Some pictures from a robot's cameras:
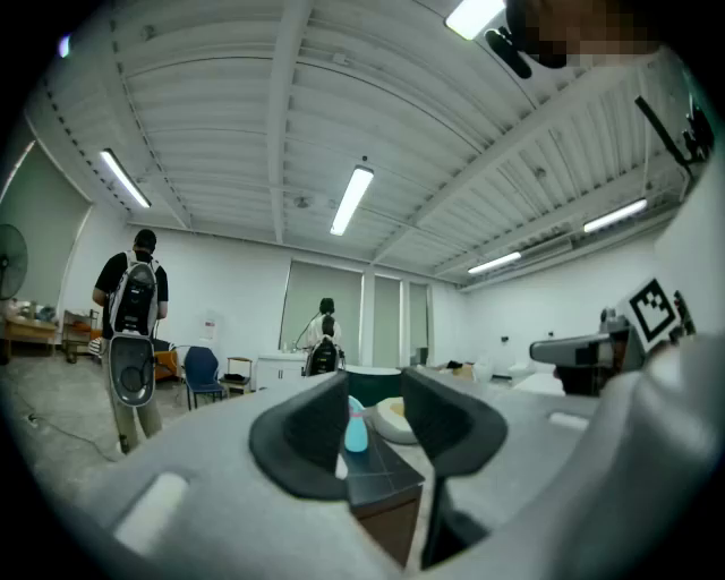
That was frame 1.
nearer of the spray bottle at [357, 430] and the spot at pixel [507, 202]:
The spray bottle at [357, 430]
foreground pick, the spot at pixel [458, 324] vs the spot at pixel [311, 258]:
The spot at pixel [311, 258]
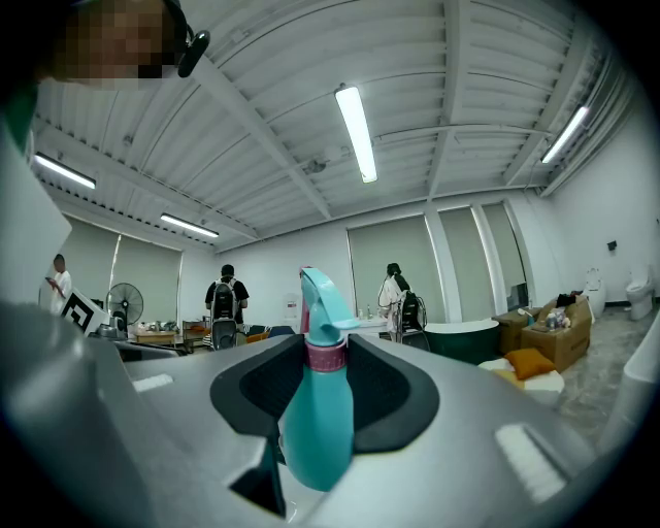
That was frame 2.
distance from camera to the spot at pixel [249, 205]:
8.3 feet
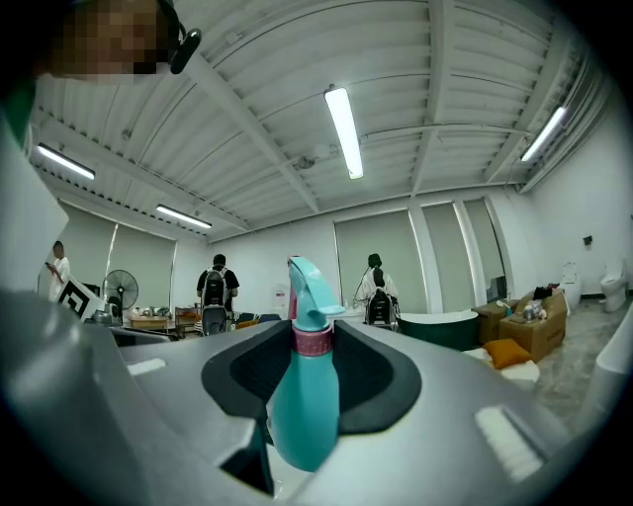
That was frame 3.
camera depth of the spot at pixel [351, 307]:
8.1 feet
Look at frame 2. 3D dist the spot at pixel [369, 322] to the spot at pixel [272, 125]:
8.9 feet
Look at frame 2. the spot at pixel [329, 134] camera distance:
4.8 feet
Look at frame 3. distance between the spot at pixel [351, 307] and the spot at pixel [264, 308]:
6.1 feet
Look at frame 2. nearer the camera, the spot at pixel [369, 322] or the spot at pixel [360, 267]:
The spot at pixel [369, 322]
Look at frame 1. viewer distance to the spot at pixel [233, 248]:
8.7 feet
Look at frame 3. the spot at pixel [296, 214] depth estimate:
10.2 feet
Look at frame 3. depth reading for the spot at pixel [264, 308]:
10.1 feet
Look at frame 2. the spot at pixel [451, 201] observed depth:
7.7 feet
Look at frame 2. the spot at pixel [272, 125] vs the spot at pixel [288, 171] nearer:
The spot at pixel [272, 125]
